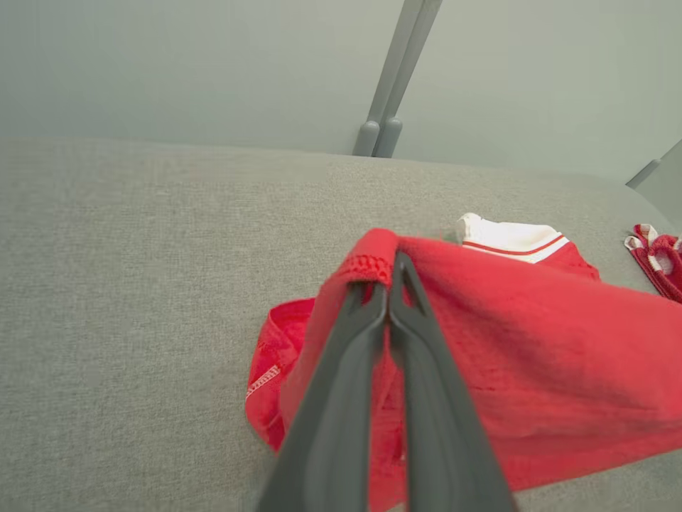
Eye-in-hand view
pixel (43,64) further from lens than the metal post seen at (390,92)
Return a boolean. false
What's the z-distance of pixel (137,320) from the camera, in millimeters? approx. 229 millimeters
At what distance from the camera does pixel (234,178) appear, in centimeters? approx. 32.9 centimeters
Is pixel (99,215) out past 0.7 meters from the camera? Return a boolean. false
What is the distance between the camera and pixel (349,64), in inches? approx. 22.4 inches
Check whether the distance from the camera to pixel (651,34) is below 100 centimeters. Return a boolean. true
